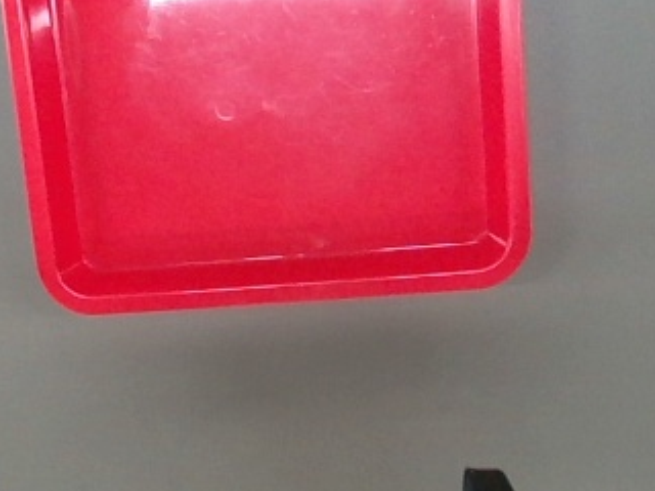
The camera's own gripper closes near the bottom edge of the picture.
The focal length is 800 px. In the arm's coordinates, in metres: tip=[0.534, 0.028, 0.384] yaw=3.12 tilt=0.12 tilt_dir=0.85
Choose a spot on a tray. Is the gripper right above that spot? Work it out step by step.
Tray: pixel (271, 84)
Where the gripper would land: (308, 175)
Gap right in the image ≈ -0.024 m
Gap up in the image ≈ 0.063 m
Image right, in the arm's axes = (cos(yaw), sin(yaw)) = (cos(3.12), sin(3.12)) = (-1.000, 0.022)
Image up, in the arm's axes = (-sin(yaw), cos(yaw)) = (-0.022, -1.000)
Move = gap right · image right + gap up · image up = -0.024 · (-1.000, 0.022) + 0.063 · (-0.022, -1.000) = (0.023, -0.064) m
Target = tip + move = (0.534, 0.028) + (0.023, -0.064) = (0.557, -0.036) m
Distance to move = √(0.023² + (-0.064)²) = 0.068 m
Lined up (within 0.02 m)? 0.068 ≥ 0.02, so no
